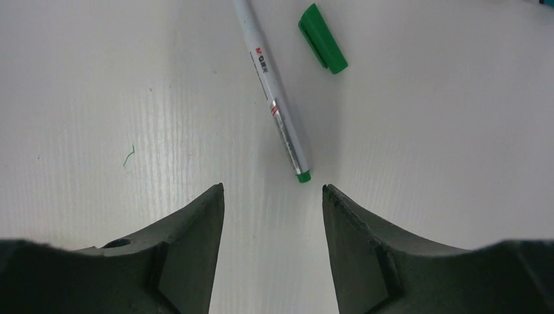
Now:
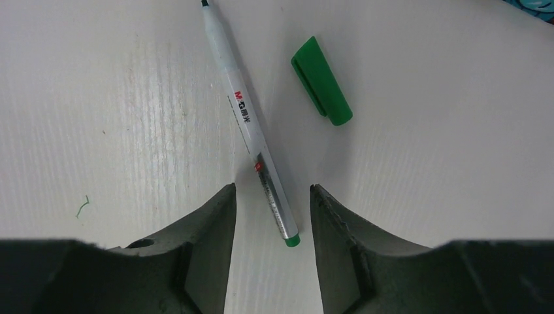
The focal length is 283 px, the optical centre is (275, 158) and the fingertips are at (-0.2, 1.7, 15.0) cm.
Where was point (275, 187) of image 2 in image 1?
[289, 129]
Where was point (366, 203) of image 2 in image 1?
[362, 143]
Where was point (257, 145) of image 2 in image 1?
[274, 92]
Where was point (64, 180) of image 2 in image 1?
[116, 133]
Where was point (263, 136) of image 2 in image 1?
[278, 87]
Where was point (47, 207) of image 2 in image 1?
[100, 157]
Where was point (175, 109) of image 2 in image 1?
[208, 69]
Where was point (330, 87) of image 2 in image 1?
[329, 42]
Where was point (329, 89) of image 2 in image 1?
[328, 43]
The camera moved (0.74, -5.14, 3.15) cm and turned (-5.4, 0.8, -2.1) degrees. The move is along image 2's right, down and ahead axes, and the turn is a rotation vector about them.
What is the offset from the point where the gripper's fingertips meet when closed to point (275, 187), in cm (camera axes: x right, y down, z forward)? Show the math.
Match in image 1: (289, 129)
Lens distortion: small
Corrected for the turn = (289, 129) rotated by (5.4, -0.8, 2.1) degrees = (287, 102)
Shift in y = 102 - 187 = -85 px
Pixels from centre = 102 - 158 = -56 px
Depth = (focal length × move down - pixels from centre × move ahead) / shift = (283 × (-5.14) - (-56) × 3.15) / (-85) = (-1454.62 - (-176.4)) / (-85) = -1278.22 / (-85) = 15.0 cm
Right of the camera = (x - centre x) × depth / focal length = (275 - 275) × 15.0 / 283 = 0.0 cm
Down from the camera = (y - centre y) × depth / focal length = (187 - 158) × 15.0 / 283 = 1.5 cm
From the fingertips = (right, down, depth) - fingertips = (0.0, 1.5, 15.0) - (-0.2, 1.7, 15.0) = (0.2, -0.2, 0.0) cm
Would closing now pinch that exact spot? yes
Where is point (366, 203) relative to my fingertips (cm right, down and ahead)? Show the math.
Match in image 1: (362, 143)
Lens distortion: small
Corrected for the turn = (362, 143) rotated by (5.4, -0.8, 2.1) degrees = (359, 119)
Shift in y = 119 - 203 = -84 px
Pixels from centre = 119 - 158 = -39 px
Depth = (focal length × move down - pixels from centre × move ahead) / shift = (283 × (-5.14) - (-39) × 3.15) / (-84) = (-1454.62 - (-122.85)) / (-84) = -1331.77 / (-84) = 15.9 cm
Right of the camera = (x - centre x) × depth / focal length = (366 - 275) × 15.9 / 283 = 5.1 cm
Down from the camera = (y - centre y) × depth / focal length = (203 - 158) × 15.9 / 283 = 2.5 cm
From the fingertips = (right, down, depth) - fingertips = (5.1, 2.5, 15.9) - (-0.2, 1.7, 15.0) = (5.3, 0.8, 0.9) cm
Would closing now pinch that exact spot? no
